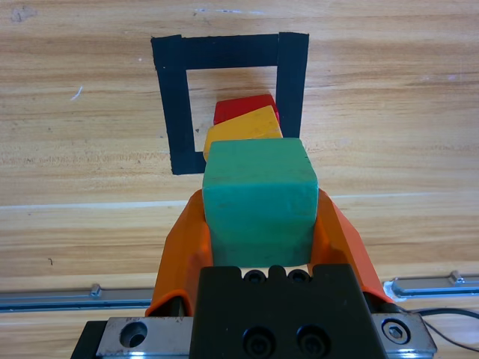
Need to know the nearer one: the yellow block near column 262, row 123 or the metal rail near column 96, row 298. the yellow block
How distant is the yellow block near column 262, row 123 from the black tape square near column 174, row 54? around 3.4 inches
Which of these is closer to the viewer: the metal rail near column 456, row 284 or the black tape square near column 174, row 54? the black tape square
